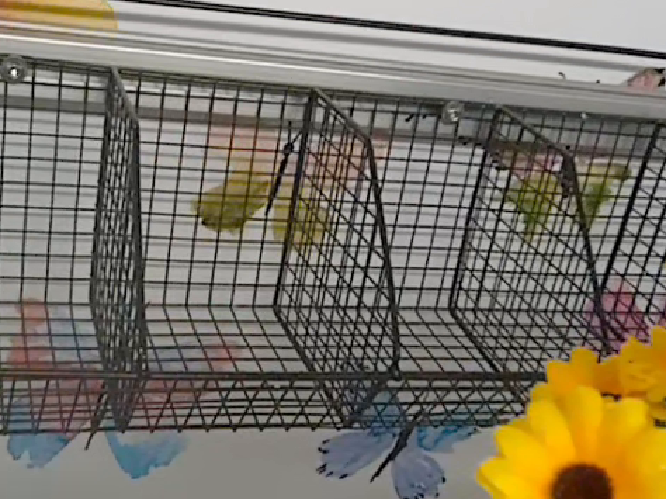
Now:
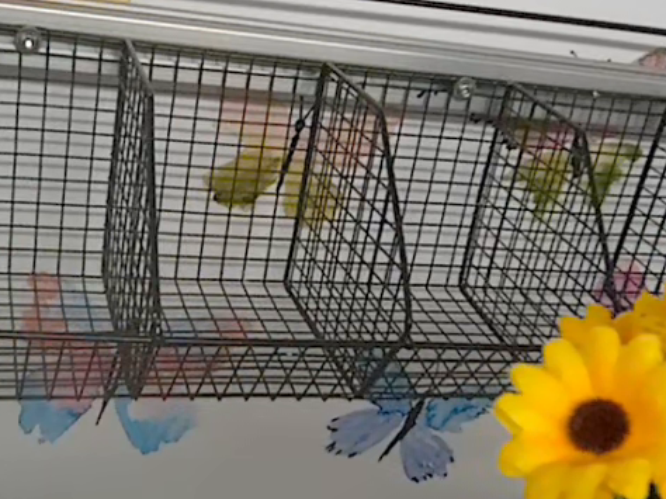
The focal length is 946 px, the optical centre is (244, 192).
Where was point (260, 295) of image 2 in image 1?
[249, 322]
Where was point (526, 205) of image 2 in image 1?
[514, 227]
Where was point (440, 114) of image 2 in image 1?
[428, 137]
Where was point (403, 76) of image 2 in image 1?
[391, 101]
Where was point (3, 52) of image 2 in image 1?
out of view
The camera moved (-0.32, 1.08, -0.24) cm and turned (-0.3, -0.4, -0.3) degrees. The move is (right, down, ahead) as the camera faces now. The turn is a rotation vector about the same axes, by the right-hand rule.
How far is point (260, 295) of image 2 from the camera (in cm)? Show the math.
Same point in image 1: (249, 322)
Lens distortion: small, but non-square pixels can throw off triangulation
Depth by eye ≈ 57.8 cm
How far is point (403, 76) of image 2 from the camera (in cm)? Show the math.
Same point in image 1: (391, 101)
Lens distortion: small, but non-square pixels can throw off triangulation
Depth by eye ≈ 53.8 cm
